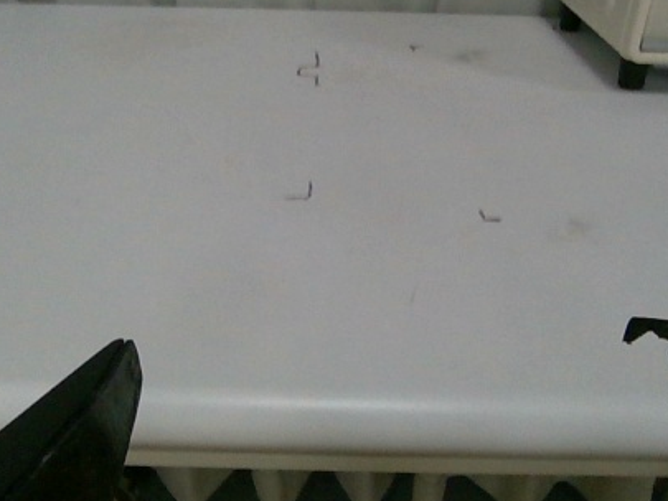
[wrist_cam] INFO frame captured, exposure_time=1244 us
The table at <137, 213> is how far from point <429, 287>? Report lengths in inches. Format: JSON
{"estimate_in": 6.6}
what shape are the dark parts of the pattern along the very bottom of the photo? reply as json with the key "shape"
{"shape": "triangle"}
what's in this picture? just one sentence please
a mostly bare white surface with a few small dark marks on it, part of a pale object with black feet in the top right corner, and dark gripper parts poking in at the sides.
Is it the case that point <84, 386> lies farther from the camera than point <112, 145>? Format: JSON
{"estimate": false}
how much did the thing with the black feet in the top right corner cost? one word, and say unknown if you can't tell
unknown
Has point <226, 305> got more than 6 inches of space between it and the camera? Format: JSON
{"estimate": true}
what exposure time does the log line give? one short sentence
the exposure time is 1244 us.
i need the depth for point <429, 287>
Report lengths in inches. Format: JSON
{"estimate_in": 12.7}
